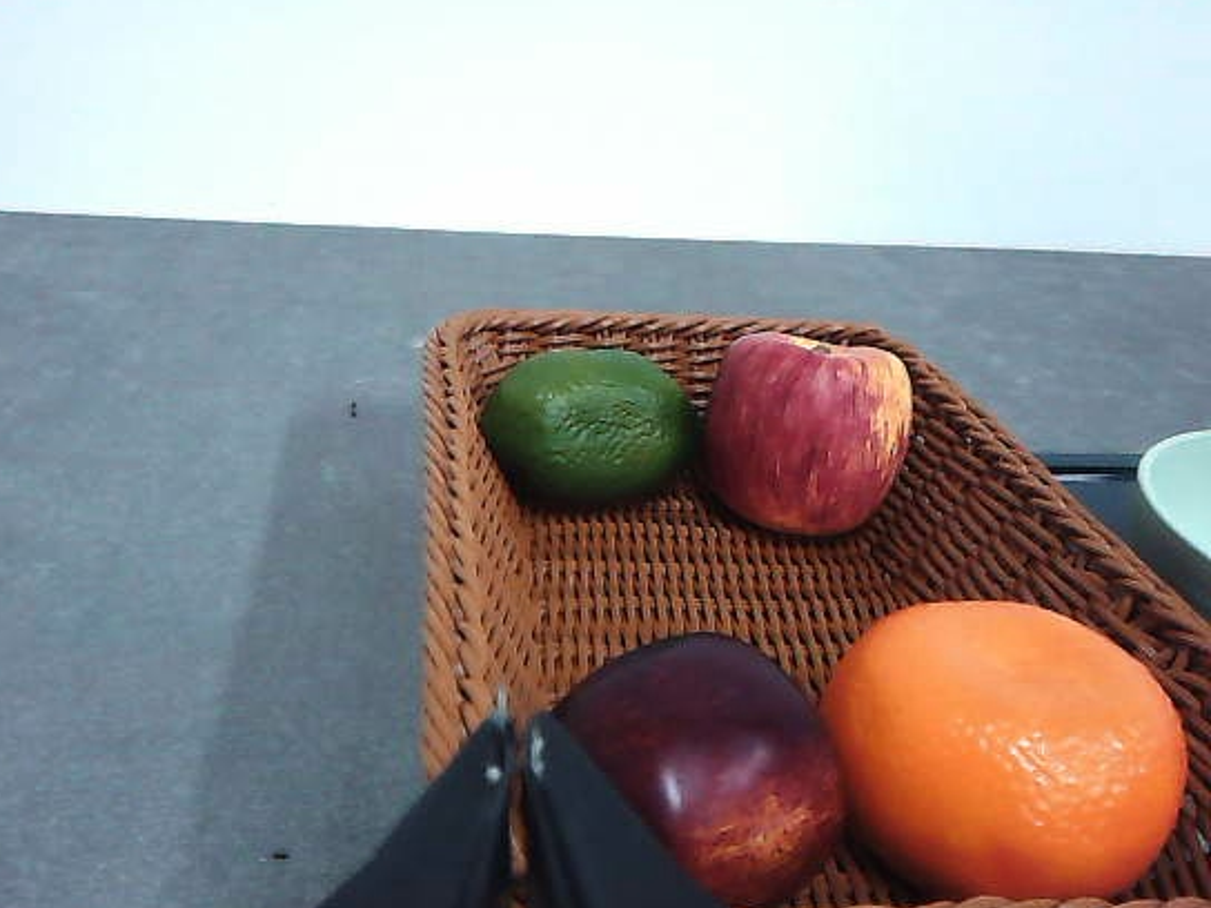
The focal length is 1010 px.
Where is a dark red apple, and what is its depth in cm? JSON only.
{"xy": [704, 733], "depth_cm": 20.5}
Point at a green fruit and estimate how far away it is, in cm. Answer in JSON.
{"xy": [584, 426], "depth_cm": 35.4}
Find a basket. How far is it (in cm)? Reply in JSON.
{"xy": [535, 593], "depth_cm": 33.6}
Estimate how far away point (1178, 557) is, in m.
0.30
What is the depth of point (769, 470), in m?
0.35
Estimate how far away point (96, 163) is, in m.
0.68
